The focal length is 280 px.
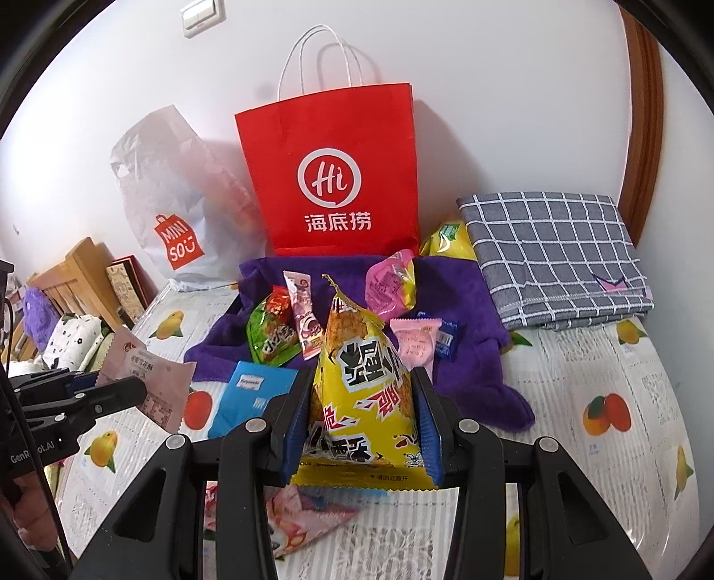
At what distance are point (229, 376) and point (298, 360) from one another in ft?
0.277

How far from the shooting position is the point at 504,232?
364 mm

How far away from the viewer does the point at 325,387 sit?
91 mm

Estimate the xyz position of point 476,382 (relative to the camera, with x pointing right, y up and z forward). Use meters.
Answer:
(0.106, -0.073, 0.235)

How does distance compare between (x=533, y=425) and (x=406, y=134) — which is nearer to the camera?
(x=533, y=425)

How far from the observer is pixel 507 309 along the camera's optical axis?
0.972 feet

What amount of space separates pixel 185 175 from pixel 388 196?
289mm

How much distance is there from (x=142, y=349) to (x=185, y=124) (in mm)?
362

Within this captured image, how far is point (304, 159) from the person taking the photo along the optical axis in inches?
12.30

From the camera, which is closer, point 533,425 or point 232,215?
point 533,425

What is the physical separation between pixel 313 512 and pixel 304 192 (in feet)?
1.180

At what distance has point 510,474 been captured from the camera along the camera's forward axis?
0.062 metres

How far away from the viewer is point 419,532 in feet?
0.532

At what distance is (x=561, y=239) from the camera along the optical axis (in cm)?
34.9

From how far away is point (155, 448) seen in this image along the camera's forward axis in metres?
0.223

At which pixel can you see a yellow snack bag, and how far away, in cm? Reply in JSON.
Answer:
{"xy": [361, 393], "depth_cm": 8.7}

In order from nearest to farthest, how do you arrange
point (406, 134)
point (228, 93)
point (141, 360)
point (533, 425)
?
1. point (141, 360)
2. point (533, 425)
3. point (406, 134)
4. point (228, 93)

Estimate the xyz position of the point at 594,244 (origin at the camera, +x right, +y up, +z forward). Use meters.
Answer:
(0.392, 0.101, 0.335)
